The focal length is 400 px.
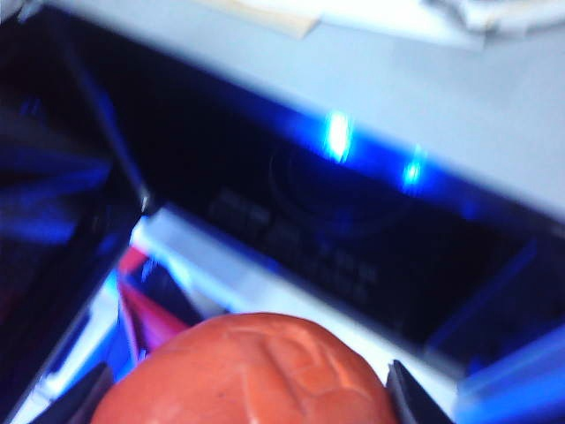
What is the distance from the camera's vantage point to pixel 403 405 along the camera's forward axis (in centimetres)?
8.5

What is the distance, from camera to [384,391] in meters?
0.09

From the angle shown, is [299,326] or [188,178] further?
[188,178]

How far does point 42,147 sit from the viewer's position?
171 millimetres

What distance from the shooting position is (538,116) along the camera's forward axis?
0.17 metres

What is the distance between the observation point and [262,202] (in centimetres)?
39.6

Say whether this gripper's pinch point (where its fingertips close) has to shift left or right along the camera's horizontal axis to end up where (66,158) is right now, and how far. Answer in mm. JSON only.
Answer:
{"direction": "left", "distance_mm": 91}

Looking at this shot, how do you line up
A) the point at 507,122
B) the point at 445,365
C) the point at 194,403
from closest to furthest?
the point at 194,403 < the point at 507,122 < the point at 445,365

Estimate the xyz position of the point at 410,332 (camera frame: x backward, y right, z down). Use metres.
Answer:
(-0.332, 0.101, 0.100)

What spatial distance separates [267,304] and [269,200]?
10.0 cm

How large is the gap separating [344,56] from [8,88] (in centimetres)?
21.2

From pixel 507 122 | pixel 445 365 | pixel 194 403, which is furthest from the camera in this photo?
pixel 445 365

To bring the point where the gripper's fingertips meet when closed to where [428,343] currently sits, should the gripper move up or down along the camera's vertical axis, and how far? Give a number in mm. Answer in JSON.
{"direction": "down", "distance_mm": 69}

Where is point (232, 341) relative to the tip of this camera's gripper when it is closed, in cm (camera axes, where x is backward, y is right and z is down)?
(1.1, -0.3, -1.0)

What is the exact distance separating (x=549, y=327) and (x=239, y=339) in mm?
208

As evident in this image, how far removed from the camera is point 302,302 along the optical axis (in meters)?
0.37

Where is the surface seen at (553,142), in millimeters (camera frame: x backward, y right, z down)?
(-163, 108, -28)

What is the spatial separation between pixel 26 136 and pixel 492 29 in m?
0.22

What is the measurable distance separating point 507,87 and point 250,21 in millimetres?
128

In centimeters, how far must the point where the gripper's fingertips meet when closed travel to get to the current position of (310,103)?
11.9

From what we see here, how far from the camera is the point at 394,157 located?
17.3 centimetres

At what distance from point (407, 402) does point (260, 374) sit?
3.1cm

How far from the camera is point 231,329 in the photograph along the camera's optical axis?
0.290 feet

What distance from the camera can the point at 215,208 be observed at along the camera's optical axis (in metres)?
0.39

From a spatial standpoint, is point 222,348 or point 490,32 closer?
point 222,348

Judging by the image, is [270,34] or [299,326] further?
[270,34]

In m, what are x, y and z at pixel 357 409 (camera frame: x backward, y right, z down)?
(-0.079, 0.014, 0.039)
